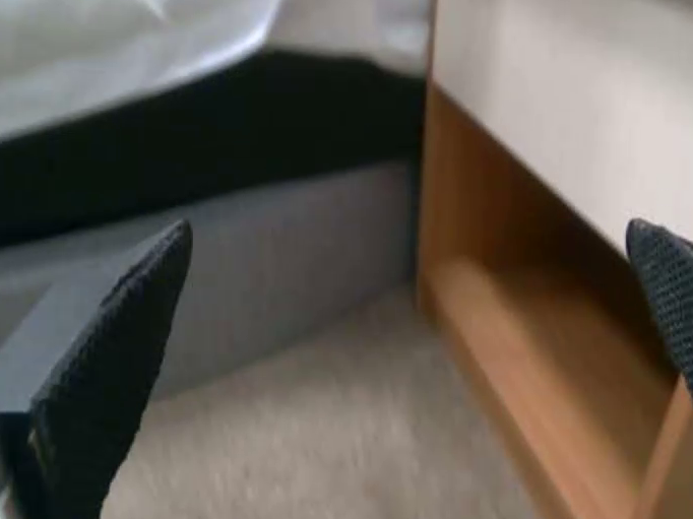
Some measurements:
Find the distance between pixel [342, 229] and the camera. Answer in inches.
approximately 25.4 in
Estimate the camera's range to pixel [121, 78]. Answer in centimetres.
approximately 42.2 cm
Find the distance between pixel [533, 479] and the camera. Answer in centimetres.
approximately 51.5 cm
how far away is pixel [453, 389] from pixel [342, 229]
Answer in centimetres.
approximately 20.7 cm
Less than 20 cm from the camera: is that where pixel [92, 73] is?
no
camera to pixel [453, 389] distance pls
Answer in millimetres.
approximately 622 mm
